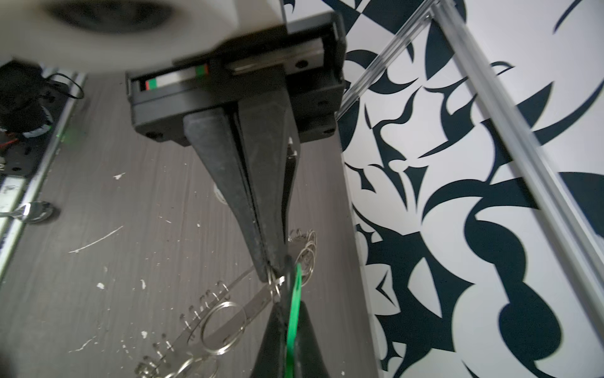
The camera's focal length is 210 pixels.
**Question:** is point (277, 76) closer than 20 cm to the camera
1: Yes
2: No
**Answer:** 1: Yes

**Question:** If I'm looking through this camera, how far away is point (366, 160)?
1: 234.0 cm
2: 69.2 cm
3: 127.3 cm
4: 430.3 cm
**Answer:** 2: 69.2 cm

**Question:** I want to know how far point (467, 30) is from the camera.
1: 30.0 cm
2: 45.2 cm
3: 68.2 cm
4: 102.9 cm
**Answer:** 2: 45.2 cm

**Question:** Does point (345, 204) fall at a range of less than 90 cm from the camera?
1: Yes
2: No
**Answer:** 1: Yes

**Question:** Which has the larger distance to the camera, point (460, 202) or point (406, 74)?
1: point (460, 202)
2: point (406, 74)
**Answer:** 2: point (406, 74)

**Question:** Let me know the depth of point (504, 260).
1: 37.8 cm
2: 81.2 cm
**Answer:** 1: 37.8 cm

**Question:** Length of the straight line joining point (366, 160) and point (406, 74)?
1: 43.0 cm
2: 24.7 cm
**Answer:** 2: 24.7 cm

